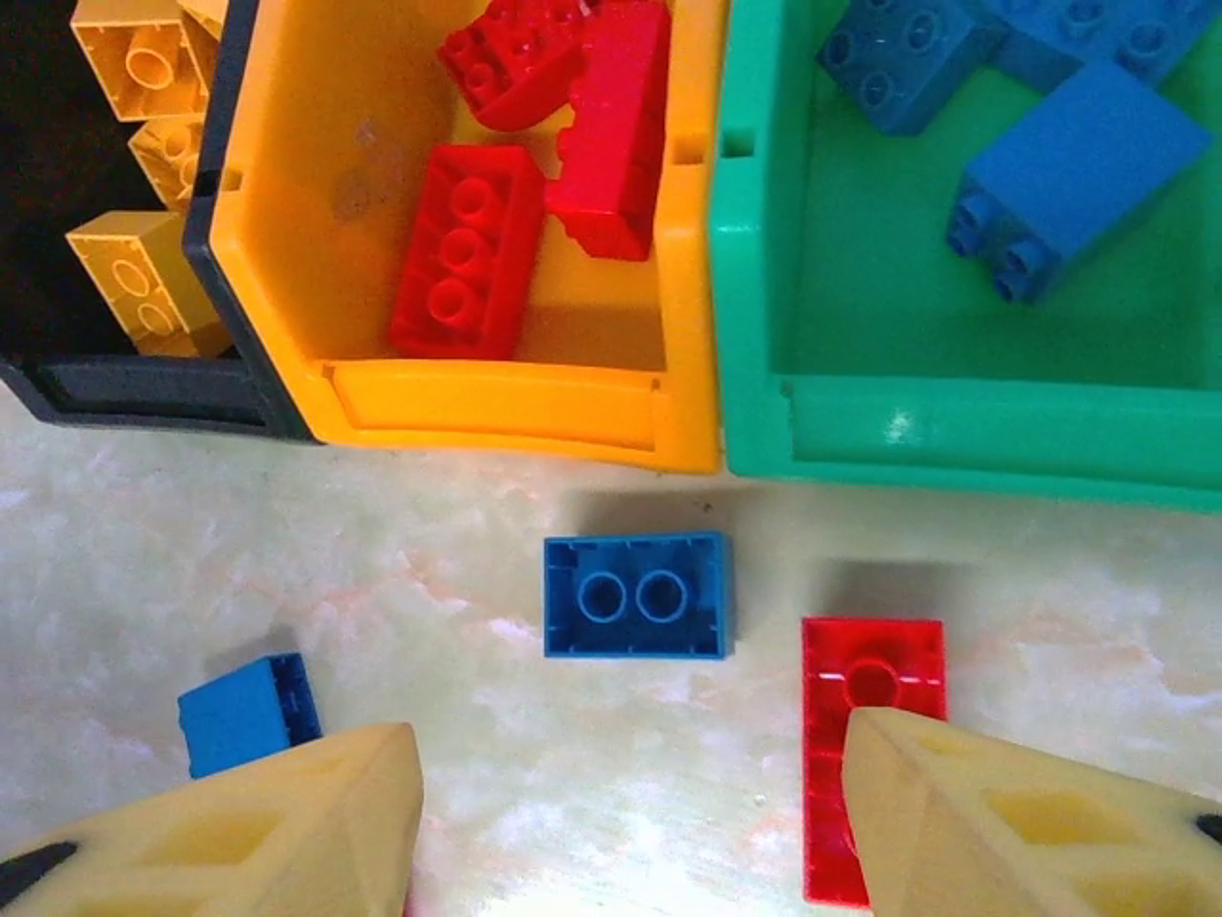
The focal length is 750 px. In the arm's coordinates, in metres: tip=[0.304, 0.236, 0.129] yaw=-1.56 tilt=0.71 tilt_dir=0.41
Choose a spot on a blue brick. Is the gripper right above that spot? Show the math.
Blue brick: at (634, 597)
Spot straight below the gripper: (766, 675)
Error right in the image ≈ -0.030 m
Error up in the image ≈ 0.022 m
Image right, in the arm's axes = (cos(yaw), sin(yaw)) = (cos(-1.56), sin(-1.56)) = (0.011, -1.000)
Image up, in the arm's axes = (-sin(yaw), cos(yaw)) = (1.000, 0.011)
Move = error right × image right + error up × image up = -0.030 × (0.011, -1.000) + 0.022 × (1.000, 0.011) = (0.022, 0.030) m
Goal = tip + move = (0.304, 0.236) + (0.022, 0.030) = (0.326, 0.266) m
Distance to move = √(0.022² + 0.030²) = 0.037 m
Lined up (within 0.02 m)? 0.037 ≥ 0.02, so no
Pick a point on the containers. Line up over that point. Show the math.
Containers: at (499, 411)
Spot straight below the gripper: (766, 675)
Error right in the image ≈ -0.058 m
Error up in the image ≈ 0.070 m
Image right, in the arm's axes = (cos(yaw), sin(yaw)) = (cos(-1.56), sin(-1.56)) = (0.011, -1.000)
Image up, in the arm's axes = (-sin(yaw), cos(yaw)) = (1.000, 0.011)
Move = error right × image right + error up × image up = -0.058 × (0.011, -1.000) + 0.070 × (1.000, 0.011) = (0.069, 0.059) m
Goal = tip + move = (0.304, 0.236) + (0.069, 0.059) = (0.373, 0.295) m
Distance to move = √(0.069² + 0.059²) = 0.091 m
Lined up already (within 0.02 m)? 0.091 ≥ 0.02, so no
